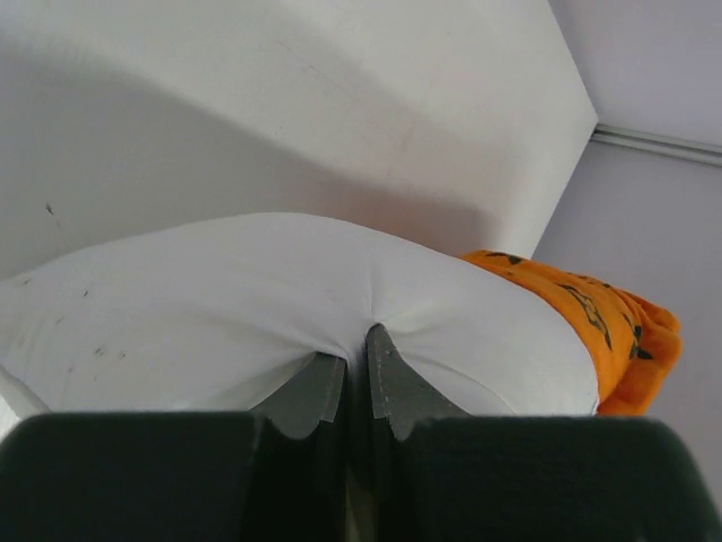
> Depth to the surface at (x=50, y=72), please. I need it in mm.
256 mm
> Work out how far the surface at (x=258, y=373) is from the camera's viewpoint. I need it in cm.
13.9 cm
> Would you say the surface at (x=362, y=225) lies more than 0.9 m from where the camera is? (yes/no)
No
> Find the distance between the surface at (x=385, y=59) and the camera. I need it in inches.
16.8 in
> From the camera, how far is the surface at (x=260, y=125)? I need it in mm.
360 mm
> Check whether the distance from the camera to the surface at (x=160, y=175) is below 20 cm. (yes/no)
No
